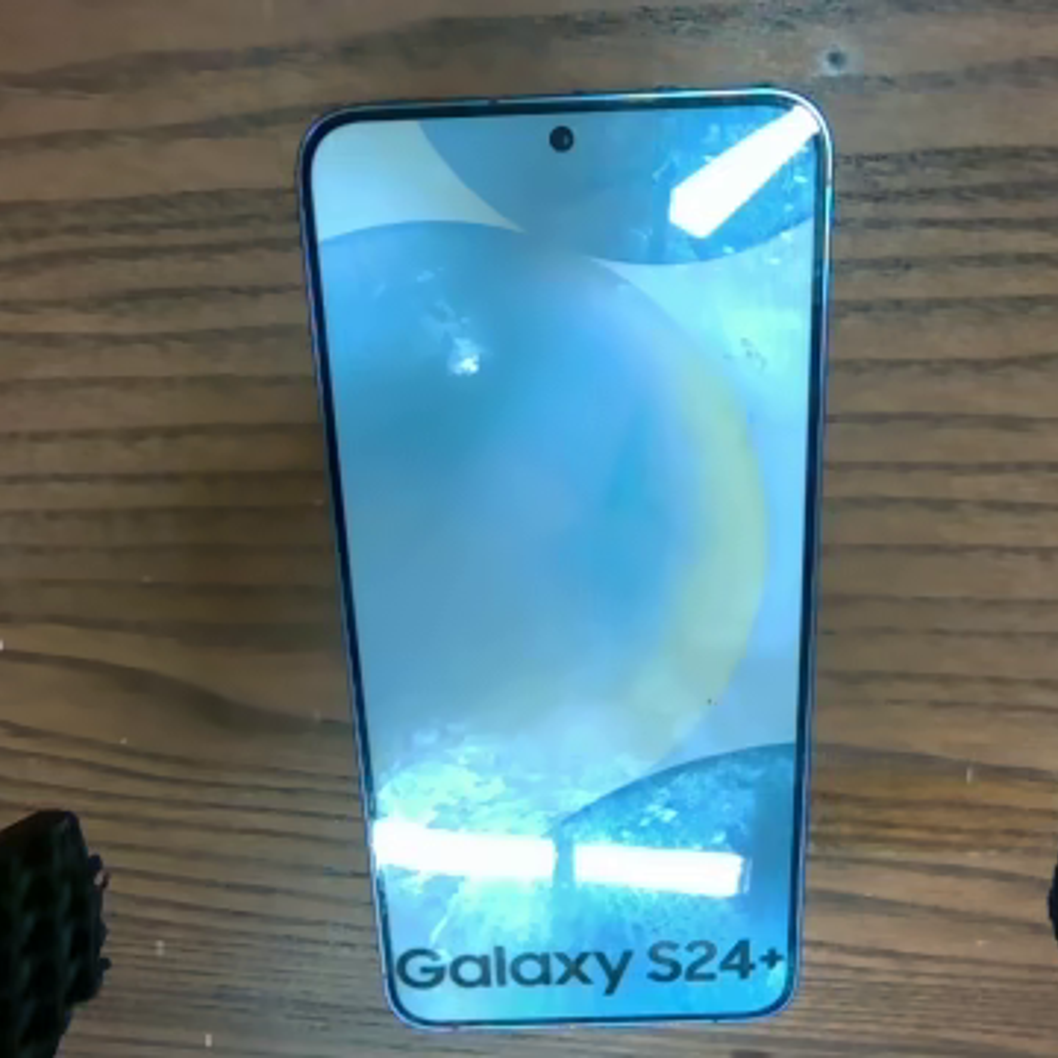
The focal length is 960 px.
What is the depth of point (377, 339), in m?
0.140
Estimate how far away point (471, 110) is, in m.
0.132
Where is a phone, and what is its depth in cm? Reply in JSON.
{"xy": [568, 239], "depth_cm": 13.6}
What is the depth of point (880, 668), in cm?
16.4
